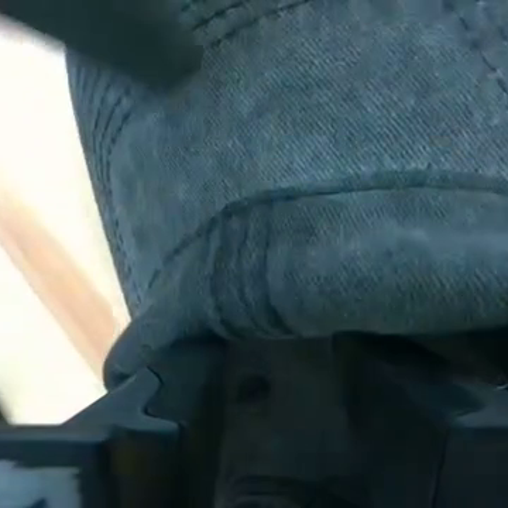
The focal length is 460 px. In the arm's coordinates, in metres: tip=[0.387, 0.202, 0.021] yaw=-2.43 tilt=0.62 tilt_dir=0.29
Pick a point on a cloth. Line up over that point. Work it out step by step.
Cloth: at (391, 155)
Where the gripper would land: (288, 332)
Gap right in the image ≈ 0.026 m
Gap up in the image ≈ 0.040 m
Image right, in the arm's axes = (cos(yaw), sin(yaw)) = (cos(-2.43), sin(-2.43)) = (-0.757, -0.653)
Image up, in the arm's axes = (-sin(yaw), cos(yaw)) = (0.653, -0.757)
Move = gap right · image right + gap up · image up = 0.026 · (-0.757, -0.653) + 0.040 · (0.653, -0.757) = (0.006, -0.047) m
New position = tip + move = (0.387, 0.202) + (0.006, -0.047) = (0.393, 0.155) m
Distance to move = √(0.006² + (-0.047)²) = 0.047 m
Lined up before the move (within 0.02 m)? 0.047 ≥ 0.02, so no
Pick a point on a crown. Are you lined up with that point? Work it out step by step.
Crown: at (360, 225)
Where the gripper would land: (288, 332)
Gap right in the image ≈ 0.024 m
Gap up in the image ≈ 0.027 m
Image right, in the arm's axes = (cos(yaw), sin(yaw)) = (cos(-2.43), sin(-2.43)) = (-0.757, -0.653)
Image up, in the arm's axes = (-sin(yaw), cos(yaw)) = (0.653, -0.757)
Move = gap right · image right + gap up · image up = 0.024 · (-0.757, -0.653) + 0.027 · (0.653, -0.757) = (-0.001, -0.036) m
New position = tip + move = (0.387, 0.202) + (-0.001, -0.036) = (0.386, 0.166) m
Distance to move = √((-0.001)² + (-0.036)²) = 0.036 m
Lined up (within 0.02 m)? 0.036 ≥ 0.02, so no
